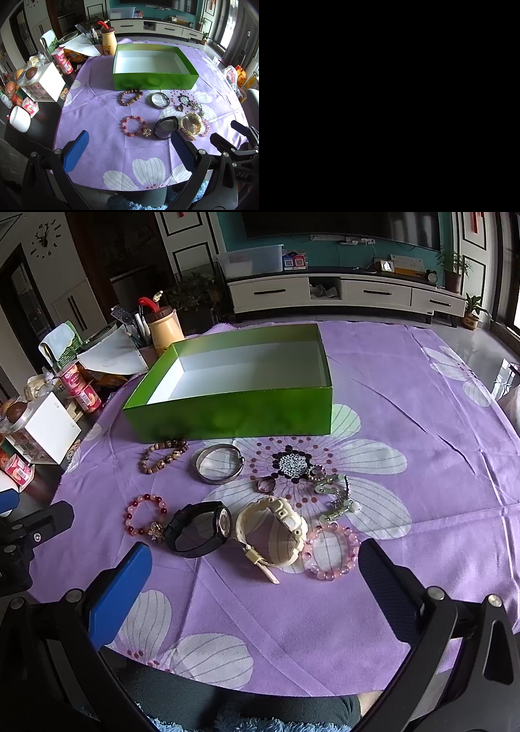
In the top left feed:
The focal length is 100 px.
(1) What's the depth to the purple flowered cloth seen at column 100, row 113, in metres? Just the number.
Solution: 0.28
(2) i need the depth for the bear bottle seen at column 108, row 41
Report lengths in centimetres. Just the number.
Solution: 38
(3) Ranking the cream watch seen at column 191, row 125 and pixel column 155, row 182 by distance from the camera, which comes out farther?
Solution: cream watch seen at column 191, row 125
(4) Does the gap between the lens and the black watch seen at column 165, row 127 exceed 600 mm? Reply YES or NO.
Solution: NO
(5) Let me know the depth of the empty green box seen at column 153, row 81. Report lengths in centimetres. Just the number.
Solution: 29
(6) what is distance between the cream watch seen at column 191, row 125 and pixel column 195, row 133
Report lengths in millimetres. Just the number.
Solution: 31
